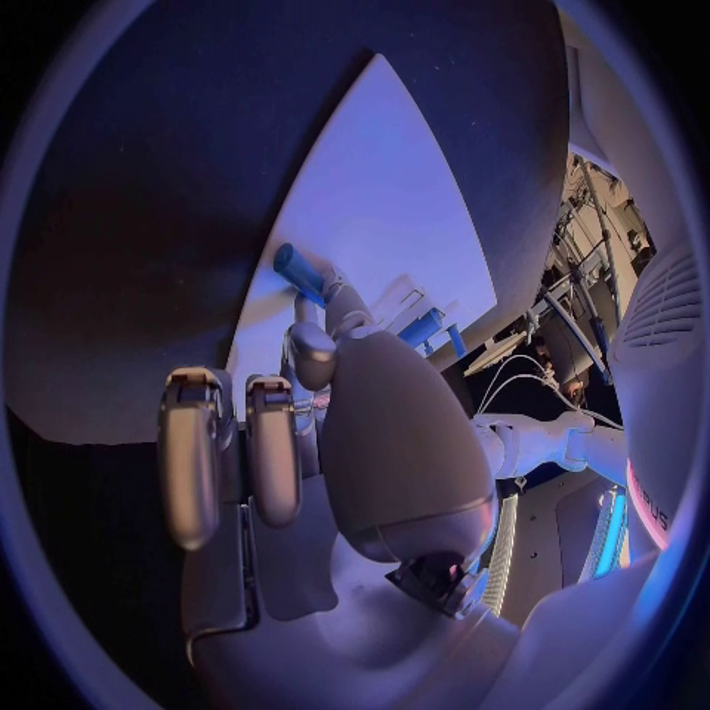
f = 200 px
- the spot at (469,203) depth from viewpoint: 12 centimeters
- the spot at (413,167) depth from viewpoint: 9 centimeters
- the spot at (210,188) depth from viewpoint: 6 centimeters
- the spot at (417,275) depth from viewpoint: 17 centimeters
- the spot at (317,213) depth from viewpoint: 9 centimeters
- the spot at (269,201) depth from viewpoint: 8 centimeters
